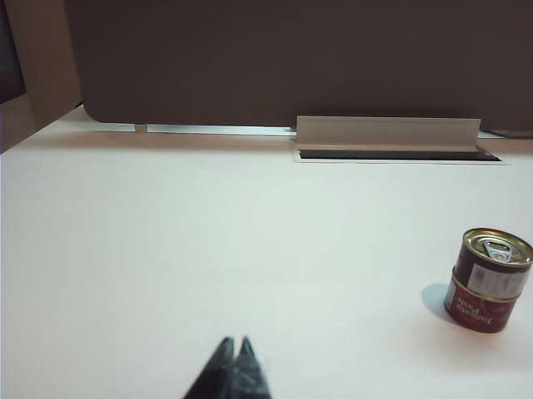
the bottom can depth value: 0.32 m
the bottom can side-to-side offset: 0.18 m right
